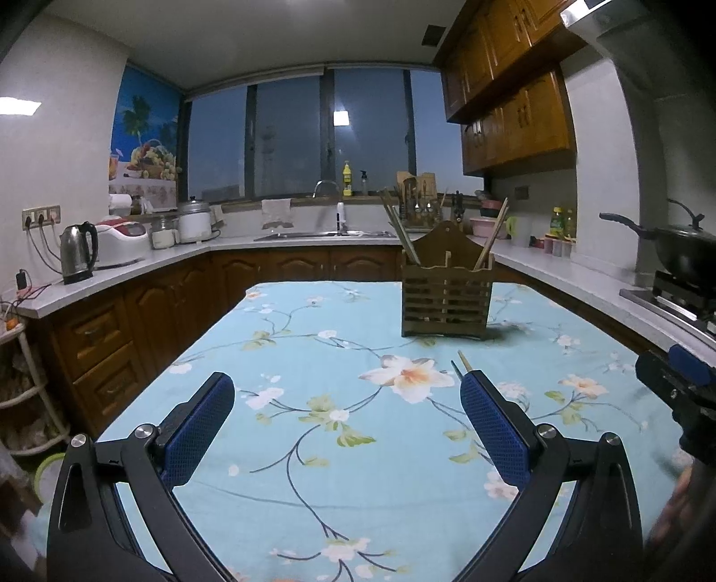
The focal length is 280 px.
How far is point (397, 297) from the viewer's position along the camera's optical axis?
0.63 metres

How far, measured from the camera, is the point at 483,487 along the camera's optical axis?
15.7cm

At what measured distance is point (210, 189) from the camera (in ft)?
6.96

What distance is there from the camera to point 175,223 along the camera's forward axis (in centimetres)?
164.5

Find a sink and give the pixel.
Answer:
(326, 234)

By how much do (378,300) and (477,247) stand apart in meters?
0.26

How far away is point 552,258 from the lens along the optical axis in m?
0.92

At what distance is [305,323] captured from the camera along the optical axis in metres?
0.49

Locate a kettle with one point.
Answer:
(78, 252)

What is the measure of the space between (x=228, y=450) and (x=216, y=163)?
249.2 centimetres

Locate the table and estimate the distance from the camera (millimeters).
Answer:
(313, 447), 217 millimeters

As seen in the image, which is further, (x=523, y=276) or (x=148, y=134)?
(x=148, y=134)

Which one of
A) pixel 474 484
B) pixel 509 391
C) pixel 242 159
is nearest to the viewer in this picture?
pixel 474 484

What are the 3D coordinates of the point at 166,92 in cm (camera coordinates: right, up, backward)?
(-156.5, 176.5, -154.2)

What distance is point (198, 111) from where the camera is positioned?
1.91m

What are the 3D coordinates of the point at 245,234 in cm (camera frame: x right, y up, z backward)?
(-78.4, 46.7, -203.4)

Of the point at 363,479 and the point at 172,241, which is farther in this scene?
the point at 172,241

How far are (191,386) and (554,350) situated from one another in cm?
53.2

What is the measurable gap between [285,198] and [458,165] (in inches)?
55.64

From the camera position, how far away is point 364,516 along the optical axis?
149 mm

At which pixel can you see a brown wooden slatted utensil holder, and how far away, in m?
(445, 296), 0.407 m
